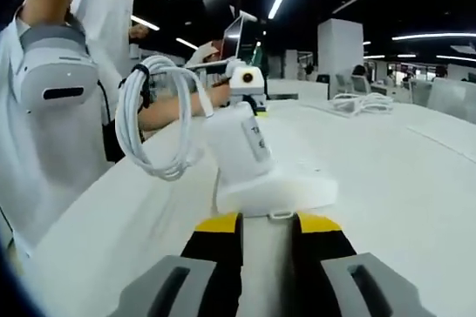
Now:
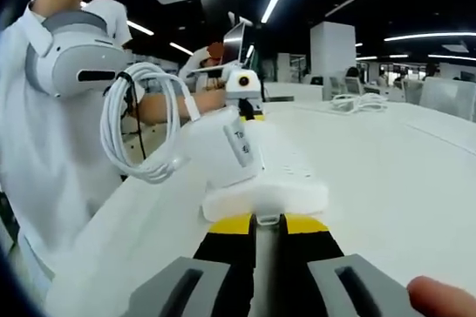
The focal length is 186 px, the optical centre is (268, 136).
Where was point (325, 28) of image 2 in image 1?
[333, 25]
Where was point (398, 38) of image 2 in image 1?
[406, 37]
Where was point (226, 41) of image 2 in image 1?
[226, 36]
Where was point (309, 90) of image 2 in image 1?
[315, 87]
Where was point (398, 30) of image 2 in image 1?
[407, 29]
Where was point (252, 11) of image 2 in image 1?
[258, 7]
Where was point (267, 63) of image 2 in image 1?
[274, 59]
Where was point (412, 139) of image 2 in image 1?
[419, 150]
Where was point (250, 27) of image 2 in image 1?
[254, 22]
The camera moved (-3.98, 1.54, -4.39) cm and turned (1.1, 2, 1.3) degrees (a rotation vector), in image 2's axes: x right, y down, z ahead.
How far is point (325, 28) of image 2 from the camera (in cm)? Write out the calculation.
Match in image 1: (333, 25)
Lens distortion: too large to triangulate
Depth ≈ 415.9 cm
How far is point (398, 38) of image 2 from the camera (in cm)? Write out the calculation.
Match in image 1: (406, 37)
Lens distortion: too large to triangulate
Depth ≈ 383.4 cm
